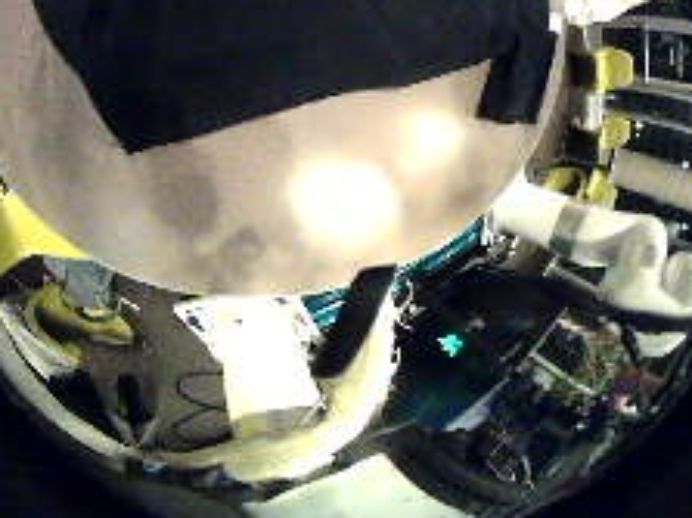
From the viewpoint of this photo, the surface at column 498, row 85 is 15.8 cm away.
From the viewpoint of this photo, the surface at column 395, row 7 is 8.7 cm away.
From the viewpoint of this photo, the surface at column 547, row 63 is 16.7 cm away.
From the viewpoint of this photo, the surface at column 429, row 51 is 11.8 cm away.
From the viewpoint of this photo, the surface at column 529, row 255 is 275.7 cm away.
